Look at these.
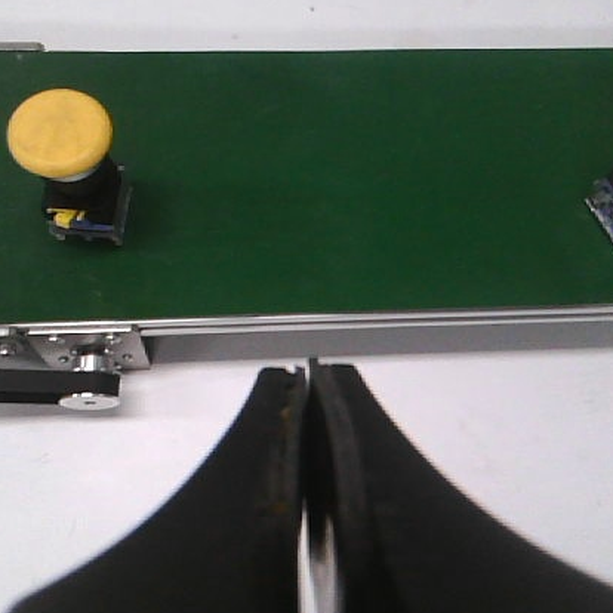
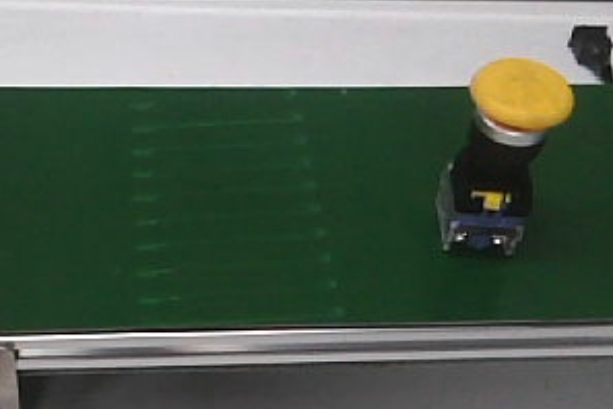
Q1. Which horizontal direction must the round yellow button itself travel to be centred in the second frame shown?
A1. Left

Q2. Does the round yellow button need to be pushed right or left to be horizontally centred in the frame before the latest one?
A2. Right

